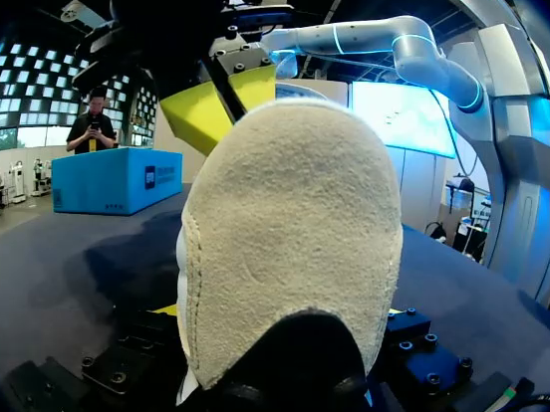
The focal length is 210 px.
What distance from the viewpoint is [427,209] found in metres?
2.16

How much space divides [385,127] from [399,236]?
2.01m

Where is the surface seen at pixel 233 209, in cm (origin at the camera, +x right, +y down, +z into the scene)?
(-1.0, 0.1, 5.1)

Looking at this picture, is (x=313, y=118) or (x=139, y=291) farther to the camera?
(x=139, y=291)

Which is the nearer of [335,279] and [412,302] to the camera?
[335,279]

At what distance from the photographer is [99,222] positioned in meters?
0.30

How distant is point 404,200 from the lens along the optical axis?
7.282 feet

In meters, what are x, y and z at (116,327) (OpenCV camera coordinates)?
(-0.112, 0.082, 0.096)

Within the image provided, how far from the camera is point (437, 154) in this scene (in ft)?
4.74

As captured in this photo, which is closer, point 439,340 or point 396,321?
point 396,321

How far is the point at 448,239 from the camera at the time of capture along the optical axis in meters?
2.01

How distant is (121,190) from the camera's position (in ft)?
1.14

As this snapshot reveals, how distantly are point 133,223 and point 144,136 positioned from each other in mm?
5582

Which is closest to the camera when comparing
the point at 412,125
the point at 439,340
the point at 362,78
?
the point at 439,340

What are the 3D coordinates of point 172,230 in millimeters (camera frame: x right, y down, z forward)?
(-164, 37, 309)

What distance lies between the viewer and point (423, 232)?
2.18m

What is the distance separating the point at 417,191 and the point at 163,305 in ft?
9.04

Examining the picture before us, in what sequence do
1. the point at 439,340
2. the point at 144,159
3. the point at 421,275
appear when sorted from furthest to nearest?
the point at 144,159, the point at 421,275, the point at 439,340

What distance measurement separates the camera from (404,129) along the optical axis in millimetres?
1565

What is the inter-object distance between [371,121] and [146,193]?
6.289 ft

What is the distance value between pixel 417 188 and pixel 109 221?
9.143ft

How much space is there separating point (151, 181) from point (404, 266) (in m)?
0.55

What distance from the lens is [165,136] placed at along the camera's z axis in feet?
7.76
